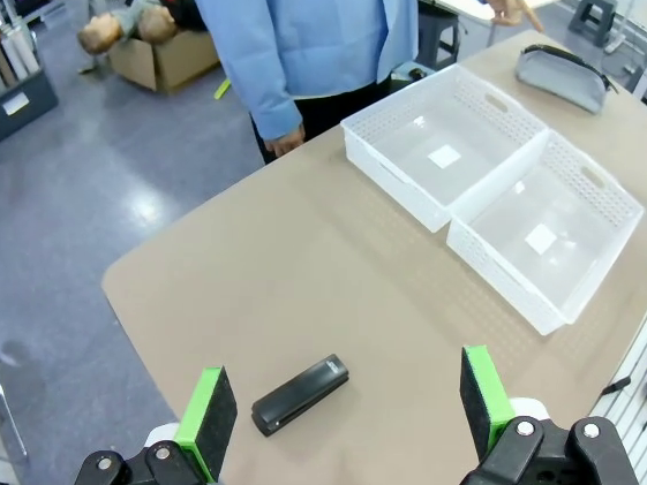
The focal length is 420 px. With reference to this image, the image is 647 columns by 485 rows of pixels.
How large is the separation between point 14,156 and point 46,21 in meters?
2.19

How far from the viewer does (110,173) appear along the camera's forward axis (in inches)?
74.43

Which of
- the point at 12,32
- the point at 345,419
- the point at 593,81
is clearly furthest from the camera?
the point at 12,32

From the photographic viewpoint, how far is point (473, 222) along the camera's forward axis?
0.60 m

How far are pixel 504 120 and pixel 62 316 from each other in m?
1.68

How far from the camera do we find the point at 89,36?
1.75 meters

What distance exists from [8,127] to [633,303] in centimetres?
306.8

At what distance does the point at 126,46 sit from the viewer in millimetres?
2015

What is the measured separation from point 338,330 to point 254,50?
1.495 feet

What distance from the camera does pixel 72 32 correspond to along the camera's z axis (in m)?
2.85

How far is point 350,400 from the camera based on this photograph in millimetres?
468

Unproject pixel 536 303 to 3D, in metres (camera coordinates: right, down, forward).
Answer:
(0.266, 0.075, 0.473)

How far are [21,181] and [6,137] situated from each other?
568mm

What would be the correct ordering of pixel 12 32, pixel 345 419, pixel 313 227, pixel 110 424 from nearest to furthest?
1. pixel 345 419
2. pixel 313 227
3. pixel 110 424
4. pixel 12 32

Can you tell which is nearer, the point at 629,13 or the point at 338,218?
the point at 338,218

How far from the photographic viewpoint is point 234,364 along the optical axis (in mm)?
491

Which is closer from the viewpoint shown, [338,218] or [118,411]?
[338,218]

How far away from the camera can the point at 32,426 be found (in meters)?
1.20

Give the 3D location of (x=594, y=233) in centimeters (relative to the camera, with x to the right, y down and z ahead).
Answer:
(44.9, -1.7, 59.4)

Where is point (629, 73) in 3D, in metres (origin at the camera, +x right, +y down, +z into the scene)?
(2.250, -1.253, 2.309)

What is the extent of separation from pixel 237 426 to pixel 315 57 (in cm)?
61.6

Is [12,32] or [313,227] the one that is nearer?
[313,227]

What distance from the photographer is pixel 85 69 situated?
2435mm
